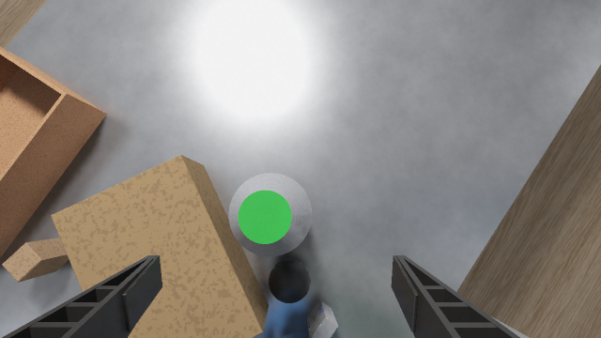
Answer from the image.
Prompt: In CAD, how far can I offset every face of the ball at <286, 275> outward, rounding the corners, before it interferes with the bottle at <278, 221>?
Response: 2 cm

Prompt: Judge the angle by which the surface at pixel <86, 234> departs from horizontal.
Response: 0 deg

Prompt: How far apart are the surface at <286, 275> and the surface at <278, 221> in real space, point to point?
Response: 15 cm

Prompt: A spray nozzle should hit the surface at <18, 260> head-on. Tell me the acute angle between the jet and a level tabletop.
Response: 90 deg

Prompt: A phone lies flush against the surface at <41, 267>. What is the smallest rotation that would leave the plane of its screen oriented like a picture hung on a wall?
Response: 1 deg

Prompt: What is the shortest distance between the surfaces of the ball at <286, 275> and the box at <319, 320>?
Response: 2 cm

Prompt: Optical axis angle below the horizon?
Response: 84 deg

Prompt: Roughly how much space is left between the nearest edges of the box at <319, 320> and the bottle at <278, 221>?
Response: 7 cm

